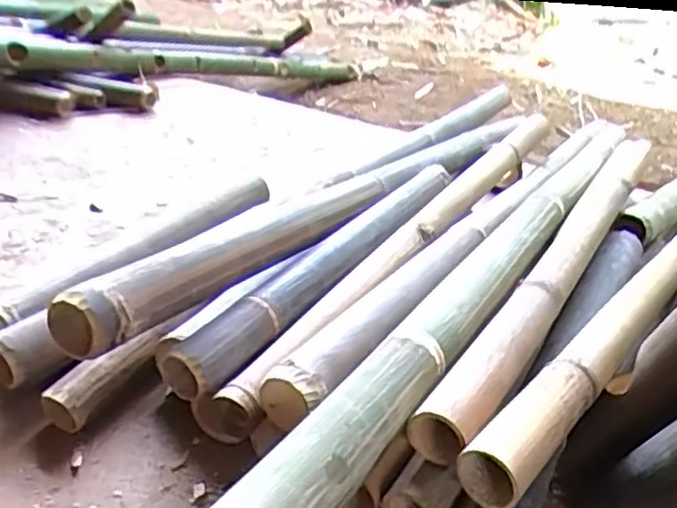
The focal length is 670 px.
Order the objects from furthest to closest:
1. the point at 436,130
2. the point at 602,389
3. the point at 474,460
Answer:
1. the point at 436,130
2. the point at 602,389
3. the point at 474,460

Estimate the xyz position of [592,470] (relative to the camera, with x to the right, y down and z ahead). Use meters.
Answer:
(0.262, 0.223, 0.693)

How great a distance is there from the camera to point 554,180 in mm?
1247

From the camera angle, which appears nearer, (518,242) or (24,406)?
(24,406)

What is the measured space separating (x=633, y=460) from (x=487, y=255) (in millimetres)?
331

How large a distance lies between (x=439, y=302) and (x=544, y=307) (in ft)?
0.375

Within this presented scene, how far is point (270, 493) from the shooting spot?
1.571ft

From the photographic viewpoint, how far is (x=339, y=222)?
950 millimetres

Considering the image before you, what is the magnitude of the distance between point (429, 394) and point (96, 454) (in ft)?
1.224

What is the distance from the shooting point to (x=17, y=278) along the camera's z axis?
98.9 centimetres

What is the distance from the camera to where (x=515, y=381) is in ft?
2.160

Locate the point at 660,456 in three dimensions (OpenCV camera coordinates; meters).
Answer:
(0.290, 0.183, 0.606)

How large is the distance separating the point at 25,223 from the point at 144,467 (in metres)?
0.583

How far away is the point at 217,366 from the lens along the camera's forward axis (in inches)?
27.17

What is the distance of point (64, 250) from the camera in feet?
3.564

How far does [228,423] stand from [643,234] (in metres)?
0.722

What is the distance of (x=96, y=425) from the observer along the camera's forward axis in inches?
29.93

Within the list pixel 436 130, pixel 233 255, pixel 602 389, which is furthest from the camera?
pixel 436 130

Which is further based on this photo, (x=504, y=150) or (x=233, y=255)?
(x=504, y=150)

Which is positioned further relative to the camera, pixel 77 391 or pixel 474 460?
pixel 77 391

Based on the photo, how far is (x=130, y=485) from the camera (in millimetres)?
702

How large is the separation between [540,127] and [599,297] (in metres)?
0.608

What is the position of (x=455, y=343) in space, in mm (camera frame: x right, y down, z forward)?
(123, 94, 709)
